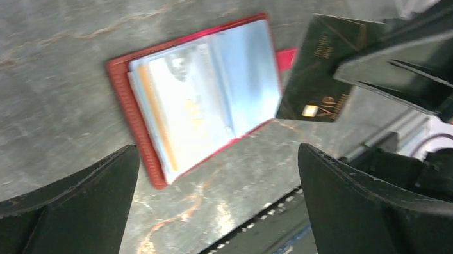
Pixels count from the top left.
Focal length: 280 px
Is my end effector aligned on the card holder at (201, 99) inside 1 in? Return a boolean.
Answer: False
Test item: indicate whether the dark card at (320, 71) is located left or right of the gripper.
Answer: Right.
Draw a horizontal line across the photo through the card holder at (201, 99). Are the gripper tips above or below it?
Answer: Below.
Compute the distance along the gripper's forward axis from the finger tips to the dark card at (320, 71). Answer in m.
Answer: 0.068 m.
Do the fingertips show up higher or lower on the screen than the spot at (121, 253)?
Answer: Higher.
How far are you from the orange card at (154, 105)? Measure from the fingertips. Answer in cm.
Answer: 7.1 cm.
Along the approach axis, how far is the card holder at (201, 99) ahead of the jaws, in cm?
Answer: 7.2 cm.
